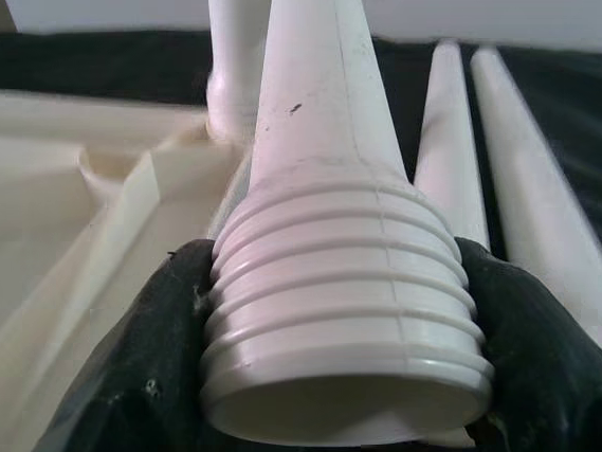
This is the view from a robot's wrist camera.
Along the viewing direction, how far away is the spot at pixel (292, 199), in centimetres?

The spot at pixel (292, 199) sits about 7.0 cm away.

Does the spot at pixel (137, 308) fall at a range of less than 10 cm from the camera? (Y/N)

Y

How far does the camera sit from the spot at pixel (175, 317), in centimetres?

The spot at pixel (175, 317) sits about 6.5 cm away.

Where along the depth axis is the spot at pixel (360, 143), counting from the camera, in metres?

Roughly 0.082 m.

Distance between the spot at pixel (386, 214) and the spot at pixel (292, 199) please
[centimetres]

About 1.5 cm, straight-line.

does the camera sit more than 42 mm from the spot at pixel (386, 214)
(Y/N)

Y

